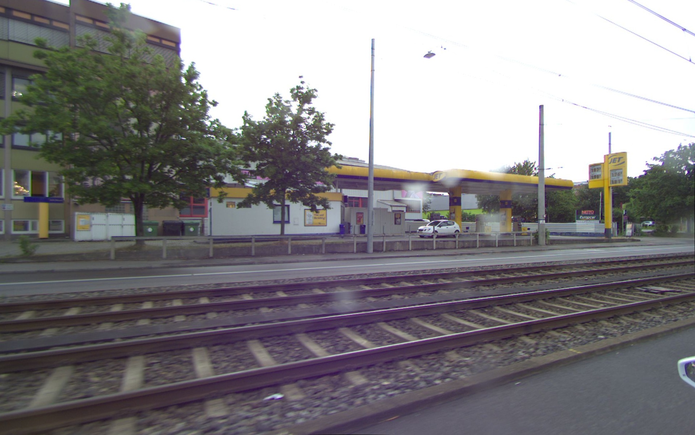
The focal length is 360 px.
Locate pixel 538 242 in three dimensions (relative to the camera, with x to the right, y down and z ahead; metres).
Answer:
(14.77, 1.69, 27.96)

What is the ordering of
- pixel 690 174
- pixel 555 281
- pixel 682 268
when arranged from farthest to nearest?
1. pixel 690 174
2. pixel 682 268
3. pixel 555 281

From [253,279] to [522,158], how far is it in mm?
64748

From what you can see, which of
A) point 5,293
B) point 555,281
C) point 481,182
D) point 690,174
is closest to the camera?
point 5,293

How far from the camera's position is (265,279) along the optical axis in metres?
9.05

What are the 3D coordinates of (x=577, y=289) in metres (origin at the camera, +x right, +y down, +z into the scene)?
(5.28, 1.55, 8.26)

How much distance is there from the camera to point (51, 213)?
2542 cm

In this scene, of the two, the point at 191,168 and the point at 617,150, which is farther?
the point at 617,150

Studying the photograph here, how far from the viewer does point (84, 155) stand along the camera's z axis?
548 inches

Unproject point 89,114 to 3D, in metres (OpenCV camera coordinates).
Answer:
(-10.42, -4.07, 14.24)

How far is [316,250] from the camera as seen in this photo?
64.8 feet

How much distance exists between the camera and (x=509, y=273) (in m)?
11.2

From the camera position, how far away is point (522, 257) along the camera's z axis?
16.6 m

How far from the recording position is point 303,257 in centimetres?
1688

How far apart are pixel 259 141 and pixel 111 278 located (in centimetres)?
1082

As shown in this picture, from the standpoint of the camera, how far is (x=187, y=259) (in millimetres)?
15213

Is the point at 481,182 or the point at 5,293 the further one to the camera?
the point at 481,182

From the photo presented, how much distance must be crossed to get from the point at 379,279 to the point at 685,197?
183 feet

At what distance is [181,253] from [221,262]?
2987 mm

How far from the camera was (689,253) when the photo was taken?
18386 millimetres

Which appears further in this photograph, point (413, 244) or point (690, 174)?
point (690, 174)

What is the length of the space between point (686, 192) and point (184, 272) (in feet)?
212

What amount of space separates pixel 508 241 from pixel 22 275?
27.5 meters
